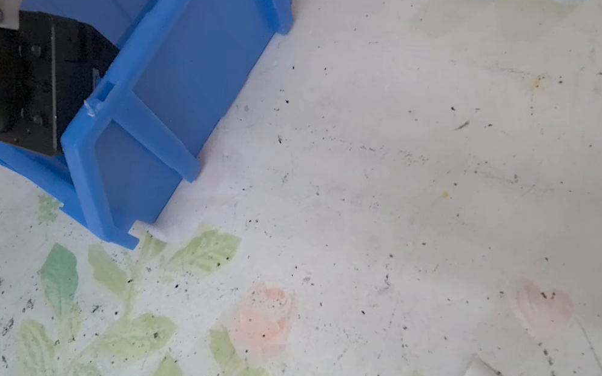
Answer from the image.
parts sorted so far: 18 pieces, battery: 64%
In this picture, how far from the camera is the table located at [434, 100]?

297 millimeters

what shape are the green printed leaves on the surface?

they're oval with pointed tips.

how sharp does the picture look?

a bit soft and blurry

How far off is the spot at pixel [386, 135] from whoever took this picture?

296 millimeters

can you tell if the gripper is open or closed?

no, the gripper's jaws can't be clearly made out here, so i can't tell.

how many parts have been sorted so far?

18 pieces have been sorted so far.

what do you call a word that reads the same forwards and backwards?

a palindrome

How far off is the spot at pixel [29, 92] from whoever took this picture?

220 millimeters

